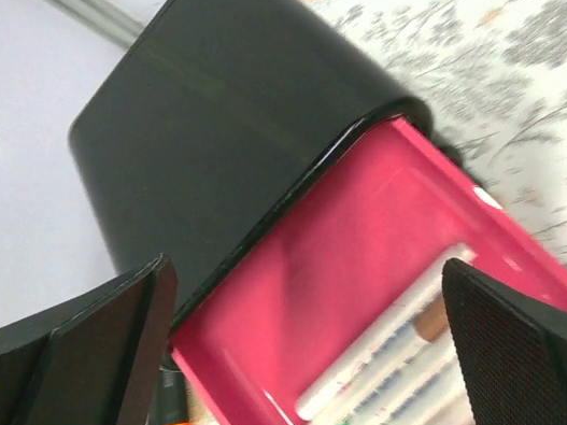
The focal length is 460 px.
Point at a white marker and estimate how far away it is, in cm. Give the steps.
Location: (423, 292)
Opposite edges: (299, 415), (467, 247)
Span in the image = √((467 - 299)² + (415 - 247)²) = 238 px
Physical span ≈ 12.2 cm
Distance = focal length × physical span / span in the image = 460 × 12.2 / 238 = 23.6 cm
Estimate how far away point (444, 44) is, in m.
0.40
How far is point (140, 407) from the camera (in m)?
0.12
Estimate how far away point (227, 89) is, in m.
0.25
